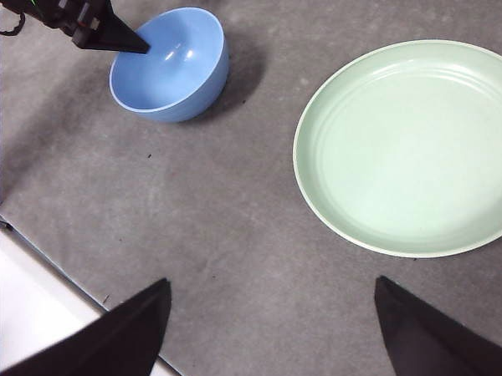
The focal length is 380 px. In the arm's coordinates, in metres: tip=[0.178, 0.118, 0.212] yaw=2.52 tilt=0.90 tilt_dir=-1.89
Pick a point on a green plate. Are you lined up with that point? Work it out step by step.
Green plate: pixel (420, 147)
Going straight down, the gripper lands at: (361, 349)
Offset right in the image ≈ 0.068 m
Offset up in the image ≈ 0.162 m
Image right, in the arm's axes = (cos(yaw), sin(yaw)) = (cos(2.52), sin(2.52)) = (-0.813, 0.582)
Image up, in the arm's axes = (-sin(yaw), cos(yaw)) = (-0.582, -0.813)
Move = offset right × image right + offset up × image up = 0.068 × (-0.813, 0.582) + 0.162 × (-0.582, -0.813) = (-0.150, -0.092) m
Target = tip + move = (0.178, 0.118) + (-0.150, -0.092) = (0.028, 0.026) m
Length of the move = √((-0.150)² + (-0.092)²) = 0.176 m
Lined up (within 0.02 m)? 0.176 ≥ 0.02, so no
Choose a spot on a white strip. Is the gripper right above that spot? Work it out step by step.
White strip: pixel (31, 317)
Going straight down, the gripper lands at: (361, 349)
Offset right in the image ≈ -0.329 m
Offset up in the image ≈ 0.037 m
Image right, in the arm's axes = (cos(yaw), sin(yaw)) = (cos(2.52), sin(2.52)) = (-0.813, 0.582)
Image up, in the arm's axes = (-sin(yaw), cos(yaw)) = (-0.582, -0.813)
Move = offset right × image right + offset up × image up = -0.329 × (-0.813, 0.582) + 0.037 × (-0.582, -0.813) = (0.246, -0.222) m
Target = tip + move = (0.178, 0.118) + (0.246, -0.222) = (0.424, -0.104) m
Length of the move = √(0.246² + (-0.222)²) = 0.331 m
Lined up (within 0.02 m)? 0.331 ≥ 0.02, so no
